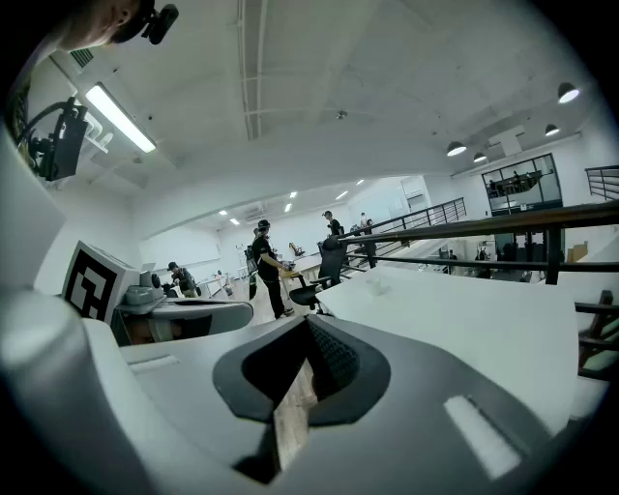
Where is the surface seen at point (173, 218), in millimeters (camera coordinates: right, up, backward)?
(-2589, 524, -2175)

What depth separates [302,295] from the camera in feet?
5.478

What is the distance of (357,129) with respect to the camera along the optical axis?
2.852m

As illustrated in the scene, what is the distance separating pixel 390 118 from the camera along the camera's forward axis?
2.673 metres

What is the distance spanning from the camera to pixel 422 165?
3.677 metres

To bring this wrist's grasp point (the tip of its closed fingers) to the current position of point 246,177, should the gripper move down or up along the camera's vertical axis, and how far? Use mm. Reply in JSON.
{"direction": "up", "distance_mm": 1344}

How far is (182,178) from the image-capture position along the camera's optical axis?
2.161 metres

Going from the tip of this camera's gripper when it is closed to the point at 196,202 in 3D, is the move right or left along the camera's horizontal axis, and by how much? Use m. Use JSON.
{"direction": "left", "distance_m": 2.099}

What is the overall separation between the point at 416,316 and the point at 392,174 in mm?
4138

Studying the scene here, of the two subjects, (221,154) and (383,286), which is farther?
(221,154)

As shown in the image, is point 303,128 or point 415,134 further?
point 415,134

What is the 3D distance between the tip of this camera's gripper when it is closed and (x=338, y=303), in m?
0.758

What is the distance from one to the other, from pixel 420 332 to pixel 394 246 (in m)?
4.376

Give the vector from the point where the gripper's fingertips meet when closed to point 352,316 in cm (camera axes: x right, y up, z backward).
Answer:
(21.0, -28.0, -51.9)

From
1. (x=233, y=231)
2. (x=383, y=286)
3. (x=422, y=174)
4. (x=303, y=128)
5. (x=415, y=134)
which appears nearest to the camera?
(x=383, y=286)

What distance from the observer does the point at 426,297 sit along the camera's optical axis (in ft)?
1.759

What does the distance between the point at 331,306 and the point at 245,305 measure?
719mm

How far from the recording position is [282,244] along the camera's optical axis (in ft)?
19.729

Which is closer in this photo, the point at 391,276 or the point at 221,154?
the point at 391,276

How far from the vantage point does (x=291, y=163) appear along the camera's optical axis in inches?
105.91

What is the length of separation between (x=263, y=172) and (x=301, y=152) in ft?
2.917

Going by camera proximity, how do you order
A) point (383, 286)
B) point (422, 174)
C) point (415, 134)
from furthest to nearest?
1. point (422, 174)
2. point (415, 134)
3. point (383, 286)

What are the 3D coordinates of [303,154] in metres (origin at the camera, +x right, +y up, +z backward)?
(-0.119, 1.877, -2.714)

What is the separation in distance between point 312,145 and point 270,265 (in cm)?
257.1

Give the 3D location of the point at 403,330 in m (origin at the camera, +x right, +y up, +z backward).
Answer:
(0.336, -0.301, -0.421)

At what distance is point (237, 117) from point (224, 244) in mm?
4923

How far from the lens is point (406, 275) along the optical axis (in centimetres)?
81.6
